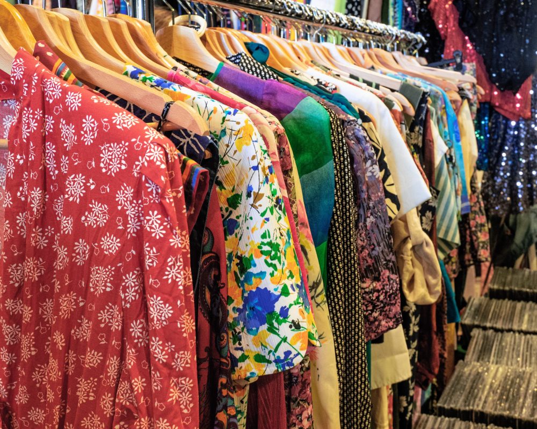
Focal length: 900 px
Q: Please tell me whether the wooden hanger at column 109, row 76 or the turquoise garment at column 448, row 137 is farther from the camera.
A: the turquoise garment
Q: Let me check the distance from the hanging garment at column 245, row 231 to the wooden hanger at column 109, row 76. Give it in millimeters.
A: 293 mm
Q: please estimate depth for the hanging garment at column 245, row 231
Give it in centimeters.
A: 126.8 cm
